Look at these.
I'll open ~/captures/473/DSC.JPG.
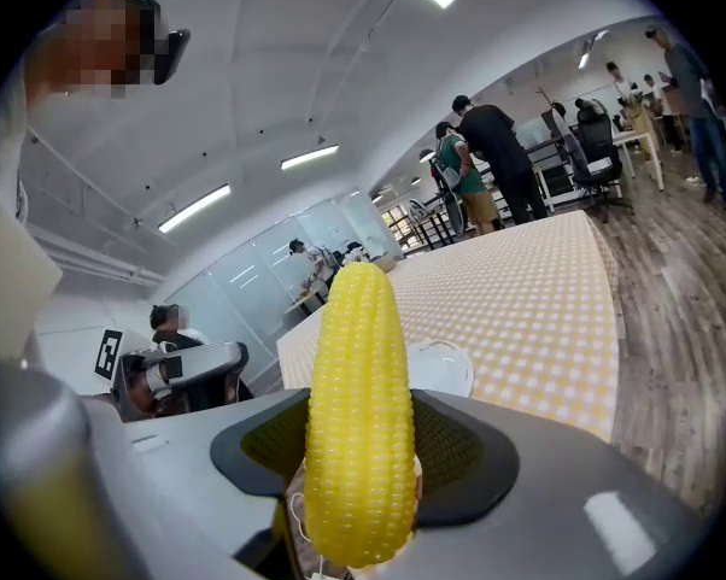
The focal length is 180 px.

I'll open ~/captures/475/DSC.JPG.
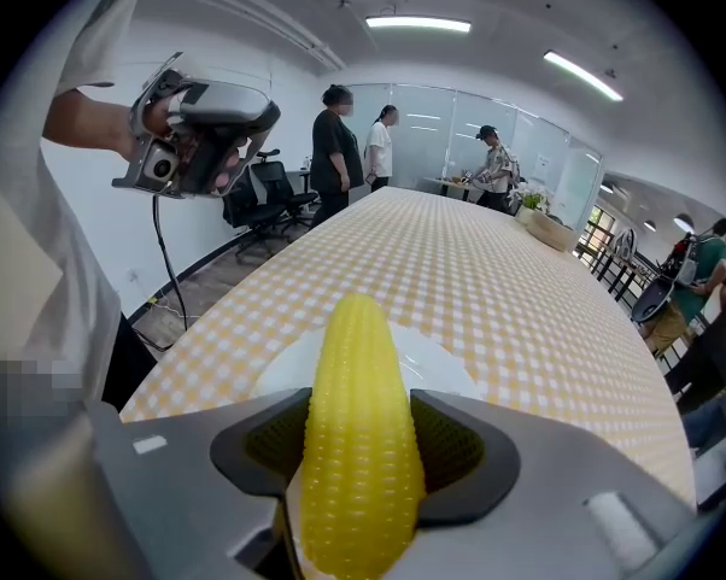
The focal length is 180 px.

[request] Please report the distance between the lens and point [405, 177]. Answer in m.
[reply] 3.00
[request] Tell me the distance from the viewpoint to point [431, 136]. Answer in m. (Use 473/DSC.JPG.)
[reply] 3.02
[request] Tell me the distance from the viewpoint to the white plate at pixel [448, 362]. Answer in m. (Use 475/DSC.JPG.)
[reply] 0.13
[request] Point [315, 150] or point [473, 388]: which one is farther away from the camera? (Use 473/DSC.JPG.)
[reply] point [315, 150]
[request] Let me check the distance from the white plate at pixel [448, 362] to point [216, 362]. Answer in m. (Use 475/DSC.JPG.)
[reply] 0.19
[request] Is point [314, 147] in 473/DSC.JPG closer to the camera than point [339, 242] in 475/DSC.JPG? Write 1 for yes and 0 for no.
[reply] 0
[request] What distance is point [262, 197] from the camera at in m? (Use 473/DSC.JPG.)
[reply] 3.39
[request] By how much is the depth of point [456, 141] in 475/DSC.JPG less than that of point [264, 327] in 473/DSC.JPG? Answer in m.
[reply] 0.91
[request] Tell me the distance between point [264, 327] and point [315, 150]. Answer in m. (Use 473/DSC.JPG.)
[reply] 3.43
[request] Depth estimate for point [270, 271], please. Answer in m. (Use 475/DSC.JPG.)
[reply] 0.22
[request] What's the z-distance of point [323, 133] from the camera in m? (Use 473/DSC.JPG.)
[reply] 3.15
